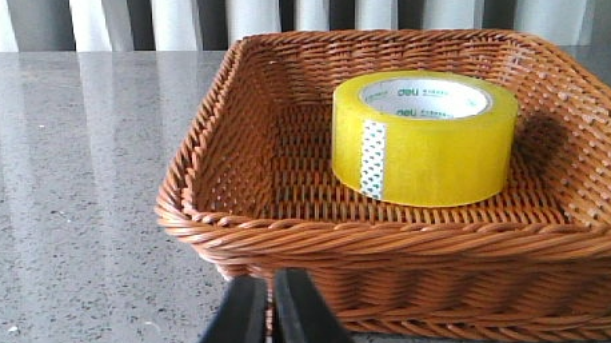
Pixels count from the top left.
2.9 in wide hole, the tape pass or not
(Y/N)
N
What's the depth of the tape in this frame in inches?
14.3 in
